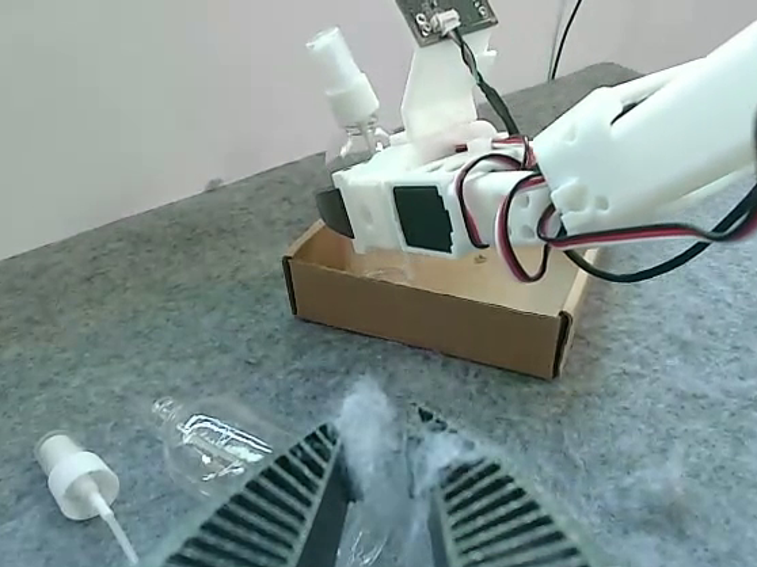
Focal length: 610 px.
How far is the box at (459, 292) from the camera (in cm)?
31.0
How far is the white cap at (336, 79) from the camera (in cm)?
28.9
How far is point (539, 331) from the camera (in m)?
0.283
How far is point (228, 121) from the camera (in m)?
0.473
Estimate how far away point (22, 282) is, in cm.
39.3
